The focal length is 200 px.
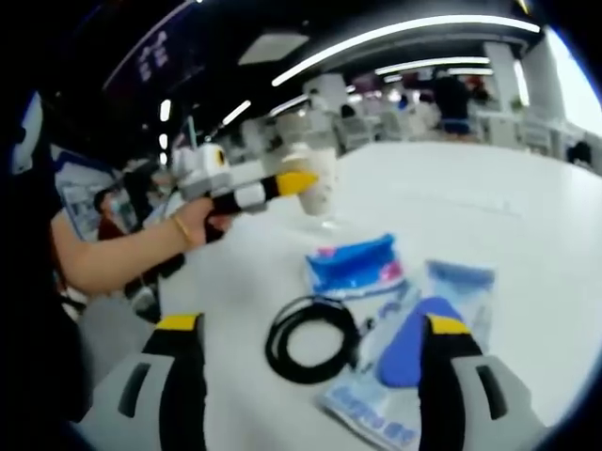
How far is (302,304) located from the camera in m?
0.261

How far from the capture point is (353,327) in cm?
19.4

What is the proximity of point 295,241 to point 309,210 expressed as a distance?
0.501ft

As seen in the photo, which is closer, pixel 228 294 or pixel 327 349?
pixel 327 349

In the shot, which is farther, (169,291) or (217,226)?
(169,291)

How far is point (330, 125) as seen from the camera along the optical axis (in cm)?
299.0

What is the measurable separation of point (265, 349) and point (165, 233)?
197mm

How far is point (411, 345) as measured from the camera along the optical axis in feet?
0.500

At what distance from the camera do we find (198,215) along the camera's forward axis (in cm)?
22.9

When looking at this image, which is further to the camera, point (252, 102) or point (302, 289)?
point (252, 102)

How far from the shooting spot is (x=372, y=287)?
246mm

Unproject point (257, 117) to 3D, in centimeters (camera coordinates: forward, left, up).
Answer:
(432.4, 131.4, 278.7)

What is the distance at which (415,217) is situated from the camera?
0.344m

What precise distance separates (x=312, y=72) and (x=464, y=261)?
489.8 cm

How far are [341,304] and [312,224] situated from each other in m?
0.250

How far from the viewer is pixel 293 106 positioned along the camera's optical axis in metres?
4.096

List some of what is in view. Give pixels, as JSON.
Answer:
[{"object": "coiled black cable", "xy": [308, 338]}, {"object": "clear pouch", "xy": [456, 283]}]

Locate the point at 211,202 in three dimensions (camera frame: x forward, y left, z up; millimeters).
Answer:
(228, 124, 34)
